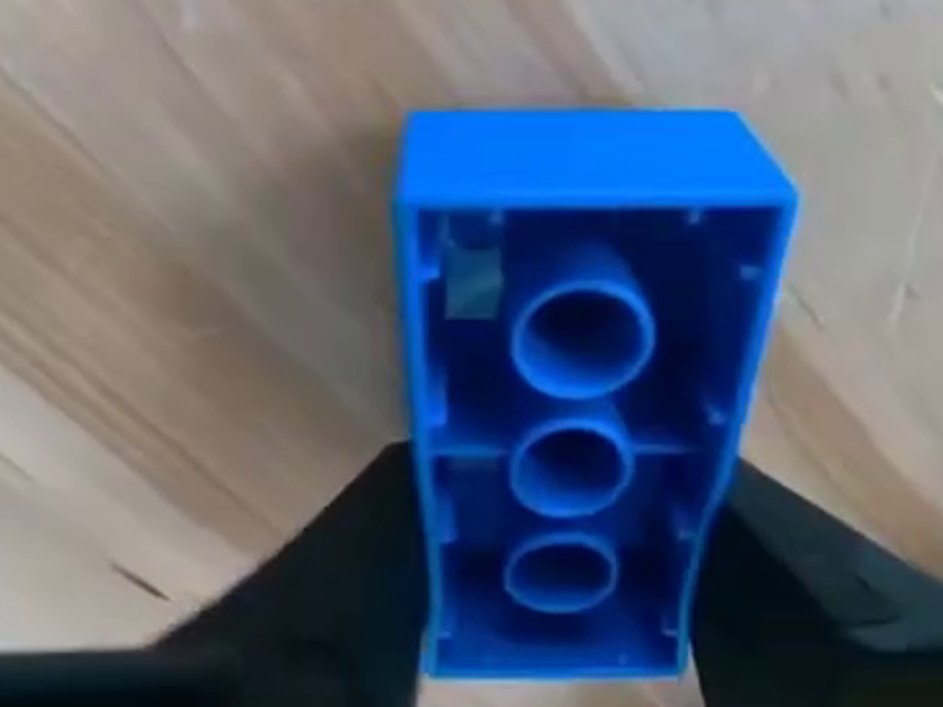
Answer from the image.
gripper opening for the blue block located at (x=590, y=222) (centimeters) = 3.1
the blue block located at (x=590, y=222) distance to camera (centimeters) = 7.7
